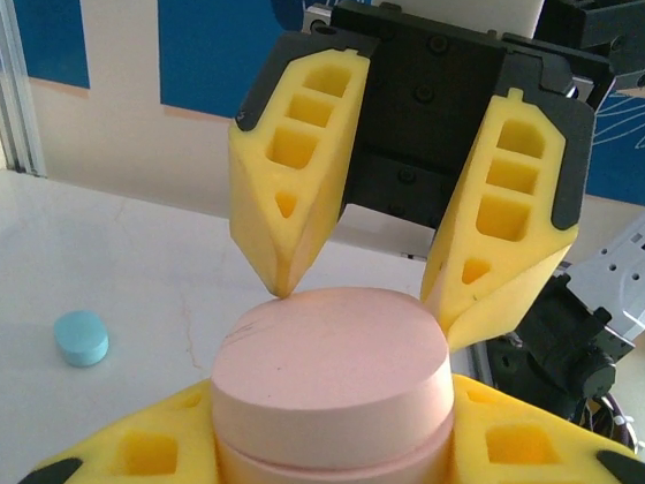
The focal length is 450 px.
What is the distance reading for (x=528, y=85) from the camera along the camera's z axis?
11.5 cm

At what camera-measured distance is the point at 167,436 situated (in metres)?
0.069

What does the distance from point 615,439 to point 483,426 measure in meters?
0.504

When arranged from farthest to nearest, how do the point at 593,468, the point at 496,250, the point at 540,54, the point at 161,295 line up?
1. the point at 161,295
2. the point at 540,54
3. the point at 496,250
4. the point at 593,468

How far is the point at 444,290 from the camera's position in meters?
0.090

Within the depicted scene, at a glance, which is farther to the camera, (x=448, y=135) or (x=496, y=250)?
(x=448, y=135)

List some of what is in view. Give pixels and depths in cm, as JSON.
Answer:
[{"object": "still-closed pink oval plastic case", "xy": [328, 376], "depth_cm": 6.7}]

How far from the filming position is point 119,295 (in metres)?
0.515

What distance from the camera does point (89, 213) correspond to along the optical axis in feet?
2.095

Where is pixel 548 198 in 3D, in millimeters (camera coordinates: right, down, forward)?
(50, -10, 99)

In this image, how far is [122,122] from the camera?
2.321ft

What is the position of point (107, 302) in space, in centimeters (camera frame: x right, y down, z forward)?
(-23.8, 6.7, 50.4)

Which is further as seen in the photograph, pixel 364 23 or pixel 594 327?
pixel 594 327

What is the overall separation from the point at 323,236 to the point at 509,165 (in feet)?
0.160

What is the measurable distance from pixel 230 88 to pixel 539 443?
25.96 inches

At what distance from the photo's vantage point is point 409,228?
2.395 feet

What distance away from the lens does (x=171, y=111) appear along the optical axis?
68.5 centimetres

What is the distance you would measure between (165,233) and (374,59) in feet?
1.811
